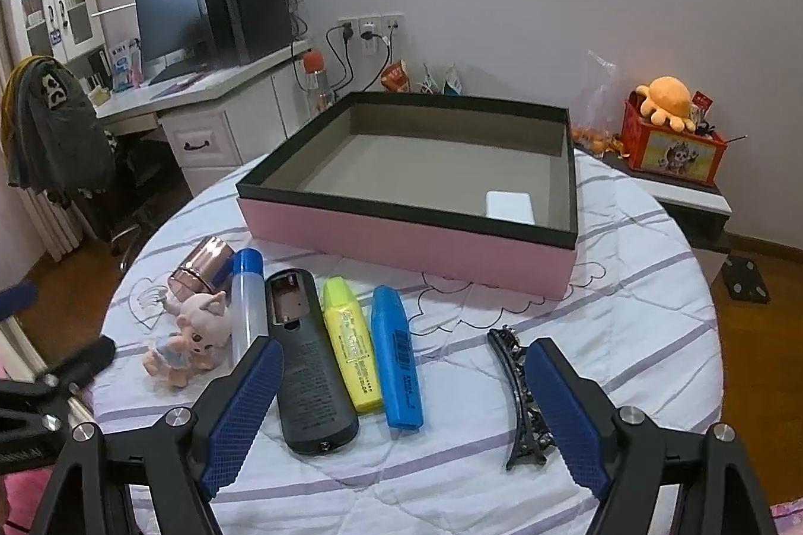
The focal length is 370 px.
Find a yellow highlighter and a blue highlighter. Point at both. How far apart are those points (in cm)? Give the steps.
Yellow highlighter: at (353, 345), depth ~ 22.1 cm
Blue highlighter: at (398, 363), depth ~ 20.5 cm
Difference in the image plane ~ 2.9 cm
Depth difference = 22.1 - 20.5 = 1.6 cm
Straight-line distance = sqrt(difference in the image plane**2 + depth difference**2) = sqrt(2.9**2 + 1.6**2) = 3.3 cm
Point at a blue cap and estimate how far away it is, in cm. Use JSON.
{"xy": [248, 263], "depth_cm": 25.7}
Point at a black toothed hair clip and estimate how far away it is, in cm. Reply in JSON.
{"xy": [519, 398], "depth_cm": 18.6}
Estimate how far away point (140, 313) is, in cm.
26.1
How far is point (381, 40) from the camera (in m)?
1.112
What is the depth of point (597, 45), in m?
0.903
